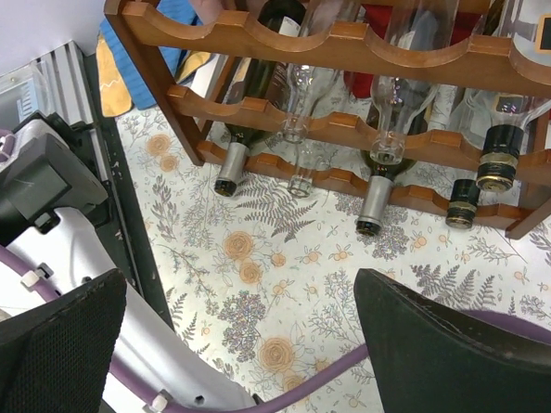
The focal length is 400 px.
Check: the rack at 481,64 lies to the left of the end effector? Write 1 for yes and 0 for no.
0
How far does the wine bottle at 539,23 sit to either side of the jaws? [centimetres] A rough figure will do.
right 26 cm
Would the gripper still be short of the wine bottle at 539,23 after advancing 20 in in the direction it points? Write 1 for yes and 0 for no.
0
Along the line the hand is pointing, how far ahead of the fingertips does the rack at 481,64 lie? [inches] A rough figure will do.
7 in
